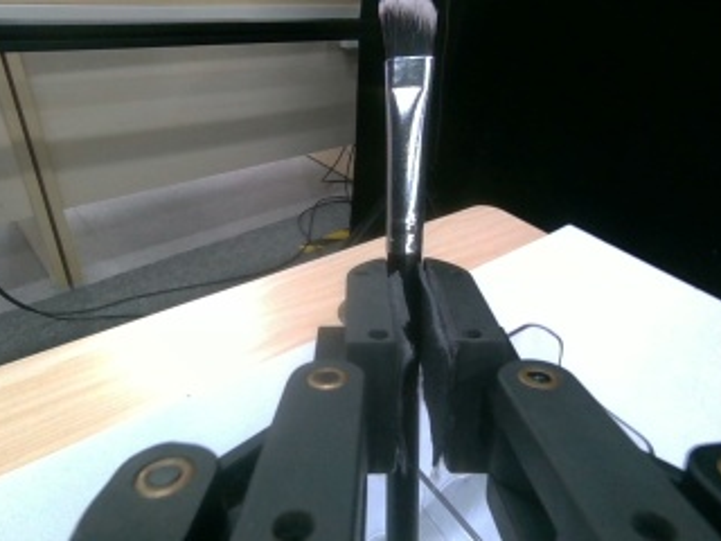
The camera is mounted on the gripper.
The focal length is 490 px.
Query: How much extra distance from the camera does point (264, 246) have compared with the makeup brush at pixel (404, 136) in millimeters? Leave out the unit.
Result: 1579
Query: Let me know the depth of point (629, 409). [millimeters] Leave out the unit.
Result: 298
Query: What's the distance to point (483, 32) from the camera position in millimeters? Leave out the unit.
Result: 1117
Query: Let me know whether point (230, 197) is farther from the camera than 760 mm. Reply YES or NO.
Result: YES
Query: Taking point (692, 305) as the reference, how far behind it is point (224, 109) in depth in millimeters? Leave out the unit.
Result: 1003
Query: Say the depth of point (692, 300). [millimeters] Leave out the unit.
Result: 404
